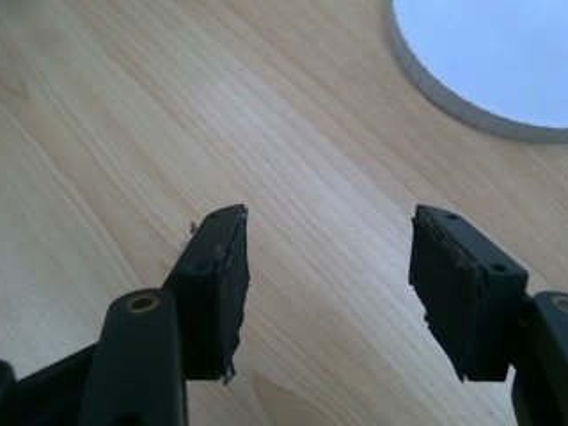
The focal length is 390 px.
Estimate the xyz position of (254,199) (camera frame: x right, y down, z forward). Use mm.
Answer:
(-15, -7, 207)

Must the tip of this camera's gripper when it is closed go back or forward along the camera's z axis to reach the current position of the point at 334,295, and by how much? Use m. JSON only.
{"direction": "forward", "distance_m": 0.077}

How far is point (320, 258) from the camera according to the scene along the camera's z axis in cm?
19.5

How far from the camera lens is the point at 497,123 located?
198 millimetres

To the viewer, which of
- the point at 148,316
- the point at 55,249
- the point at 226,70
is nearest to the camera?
the point at 148,316

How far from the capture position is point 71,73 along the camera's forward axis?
0.785ft

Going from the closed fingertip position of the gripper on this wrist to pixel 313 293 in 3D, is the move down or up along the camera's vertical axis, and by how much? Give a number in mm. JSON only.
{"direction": "down", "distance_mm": 33}

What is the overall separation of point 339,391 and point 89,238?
5.89 inches

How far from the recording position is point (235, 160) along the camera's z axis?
21.4cm

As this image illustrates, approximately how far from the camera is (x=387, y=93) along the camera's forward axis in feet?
0.718

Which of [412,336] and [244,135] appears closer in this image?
[412,336]

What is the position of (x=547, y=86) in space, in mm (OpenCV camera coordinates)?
(141, -68, 199)

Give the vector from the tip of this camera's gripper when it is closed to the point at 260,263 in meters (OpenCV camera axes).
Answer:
(-0.025, 0.019, 0.085)

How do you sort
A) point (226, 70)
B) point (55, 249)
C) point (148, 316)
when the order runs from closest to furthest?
point (148, 316), point (55, 249), point (226, 70)

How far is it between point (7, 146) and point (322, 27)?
199mm

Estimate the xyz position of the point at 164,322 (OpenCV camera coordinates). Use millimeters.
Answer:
(-20, 18, 64)

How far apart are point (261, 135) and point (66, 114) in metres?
0.118

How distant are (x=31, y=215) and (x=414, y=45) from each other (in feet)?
0.759

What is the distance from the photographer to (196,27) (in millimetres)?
242

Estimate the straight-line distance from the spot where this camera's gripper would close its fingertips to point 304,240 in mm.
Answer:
87

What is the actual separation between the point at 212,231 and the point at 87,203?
0.155m

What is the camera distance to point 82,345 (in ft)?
0.634

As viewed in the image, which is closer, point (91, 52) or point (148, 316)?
point (148, 316)

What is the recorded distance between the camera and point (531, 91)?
0.198 metres

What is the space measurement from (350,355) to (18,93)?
245mm

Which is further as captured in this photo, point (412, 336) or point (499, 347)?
point (412, 336)

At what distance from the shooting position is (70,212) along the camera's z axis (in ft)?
0.701
